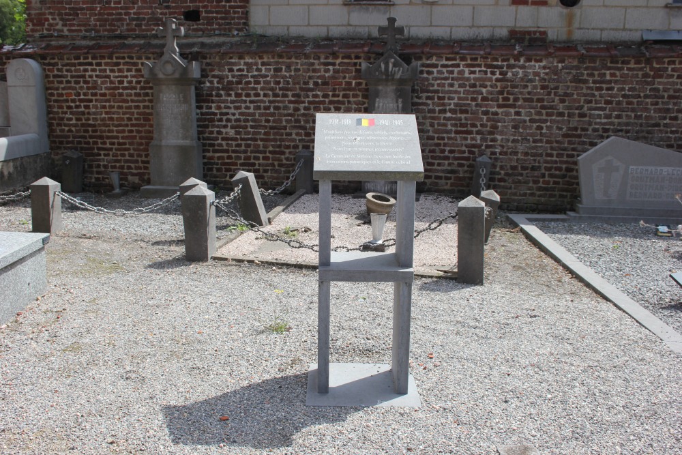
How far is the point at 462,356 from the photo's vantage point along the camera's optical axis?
4609mm

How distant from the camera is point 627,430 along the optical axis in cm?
364

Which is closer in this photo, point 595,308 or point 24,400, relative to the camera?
point 24,400

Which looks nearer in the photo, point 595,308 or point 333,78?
point 595,308

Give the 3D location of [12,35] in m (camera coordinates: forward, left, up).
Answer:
(22.89, 11.91, 6.98)

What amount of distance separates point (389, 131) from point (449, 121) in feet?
21.9

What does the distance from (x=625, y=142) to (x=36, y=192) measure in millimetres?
8133

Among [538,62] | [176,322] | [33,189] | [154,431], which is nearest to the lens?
[154,431]

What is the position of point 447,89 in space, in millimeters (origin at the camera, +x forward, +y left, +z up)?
(10469, -1770, 2285)

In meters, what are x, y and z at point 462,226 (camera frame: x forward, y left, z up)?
(6.31, -1.21, 0.01)

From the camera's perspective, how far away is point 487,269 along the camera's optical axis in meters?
6.86

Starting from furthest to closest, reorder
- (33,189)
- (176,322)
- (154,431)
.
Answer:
1. (33,189)
2. (176,322)
3. (154,431)

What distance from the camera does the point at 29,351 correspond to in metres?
4.56

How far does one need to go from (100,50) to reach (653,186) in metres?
9.28

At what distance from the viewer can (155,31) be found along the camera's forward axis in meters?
11.2

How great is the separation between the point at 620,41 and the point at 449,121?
306 centimetres

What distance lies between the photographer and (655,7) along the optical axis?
33.8 feet

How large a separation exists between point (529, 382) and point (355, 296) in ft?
6.62

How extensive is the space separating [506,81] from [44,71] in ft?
26.5

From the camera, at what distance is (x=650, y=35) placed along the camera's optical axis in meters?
10.3

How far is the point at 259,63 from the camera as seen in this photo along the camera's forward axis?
1078 cm

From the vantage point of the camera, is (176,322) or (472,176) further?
(472,176)

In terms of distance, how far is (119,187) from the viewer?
1148cm
